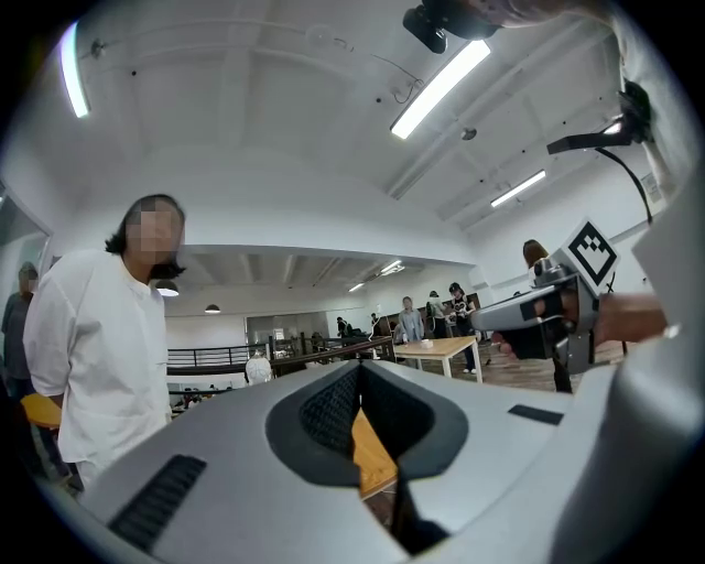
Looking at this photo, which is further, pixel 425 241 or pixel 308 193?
pixel 425 241

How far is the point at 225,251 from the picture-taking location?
157.9cm

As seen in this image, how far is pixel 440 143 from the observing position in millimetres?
1974

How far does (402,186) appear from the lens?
2.846 meters

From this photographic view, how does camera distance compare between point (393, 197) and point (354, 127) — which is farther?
point (393, 197)

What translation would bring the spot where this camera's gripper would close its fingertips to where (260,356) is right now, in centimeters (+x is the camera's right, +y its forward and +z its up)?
(-53.7, 70.7, -37.4)

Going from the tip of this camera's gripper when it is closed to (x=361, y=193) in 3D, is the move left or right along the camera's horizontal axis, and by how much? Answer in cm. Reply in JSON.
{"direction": "right", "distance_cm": 11.8}

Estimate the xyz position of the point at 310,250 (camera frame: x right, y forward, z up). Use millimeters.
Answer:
(-549, 1997, 373)

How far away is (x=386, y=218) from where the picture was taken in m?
2.780

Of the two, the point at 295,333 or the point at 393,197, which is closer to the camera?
the point at 393,197

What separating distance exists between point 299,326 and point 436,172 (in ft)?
21.903

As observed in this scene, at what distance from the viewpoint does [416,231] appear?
3.085 m

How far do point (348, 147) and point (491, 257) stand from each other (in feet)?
14.257

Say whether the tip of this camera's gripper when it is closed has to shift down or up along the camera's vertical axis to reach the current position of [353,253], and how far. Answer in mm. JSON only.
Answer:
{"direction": "up", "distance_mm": 428}

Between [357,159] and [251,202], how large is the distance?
1.750 meters

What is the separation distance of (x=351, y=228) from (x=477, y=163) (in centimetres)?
275.0

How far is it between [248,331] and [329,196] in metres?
5.766

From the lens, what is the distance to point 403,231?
288.6 centimetres

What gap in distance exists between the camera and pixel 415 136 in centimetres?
197.2

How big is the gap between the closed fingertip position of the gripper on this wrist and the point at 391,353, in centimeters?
219.3

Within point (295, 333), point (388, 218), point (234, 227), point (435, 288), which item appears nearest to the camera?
point (234, 227)

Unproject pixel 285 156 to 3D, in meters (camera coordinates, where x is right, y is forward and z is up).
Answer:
(-1.069, 2.130, 1.929)

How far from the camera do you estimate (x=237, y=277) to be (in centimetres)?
512.8

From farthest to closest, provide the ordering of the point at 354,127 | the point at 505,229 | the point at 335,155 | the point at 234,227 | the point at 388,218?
the point at 505,229 > the point at 388,218 > the point at 335,155 > the point at 354,127 > the point at 234,227

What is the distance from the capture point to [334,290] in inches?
280.12

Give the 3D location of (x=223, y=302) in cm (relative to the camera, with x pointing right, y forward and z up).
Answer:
(-488.3, 521.8, -80.7)

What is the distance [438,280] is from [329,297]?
4.326m
